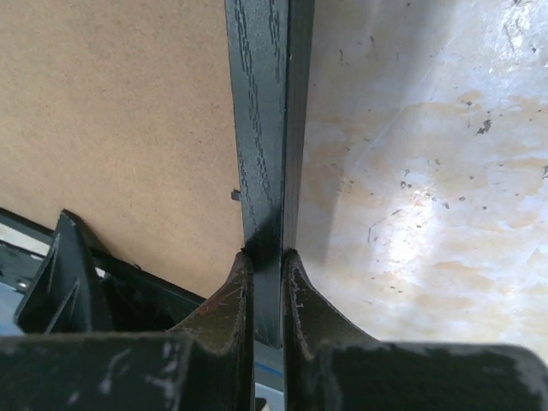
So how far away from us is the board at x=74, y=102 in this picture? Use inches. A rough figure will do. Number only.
8
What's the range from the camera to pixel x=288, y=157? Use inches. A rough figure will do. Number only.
5
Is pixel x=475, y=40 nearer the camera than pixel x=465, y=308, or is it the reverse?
pixel x=475, y=40
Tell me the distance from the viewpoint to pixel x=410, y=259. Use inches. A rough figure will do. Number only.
8
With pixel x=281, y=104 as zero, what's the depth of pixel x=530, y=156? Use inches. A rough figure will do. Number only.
1
